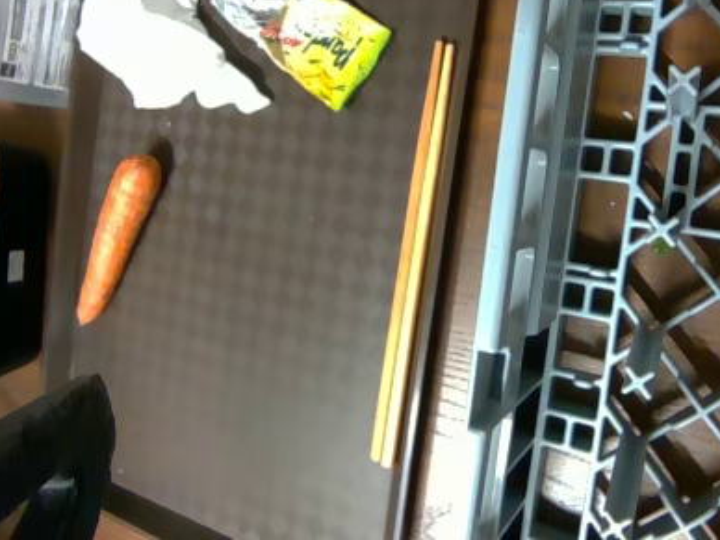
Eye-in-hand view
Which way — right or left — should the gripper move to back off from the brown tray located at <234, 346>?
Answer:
Right
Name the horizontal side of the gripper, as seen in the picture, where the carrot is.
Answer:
Left
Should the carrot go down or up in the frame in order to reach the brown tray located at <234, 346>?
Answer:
Down
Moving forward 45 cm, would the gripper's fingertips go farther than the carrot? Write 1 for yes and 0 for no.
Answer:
1
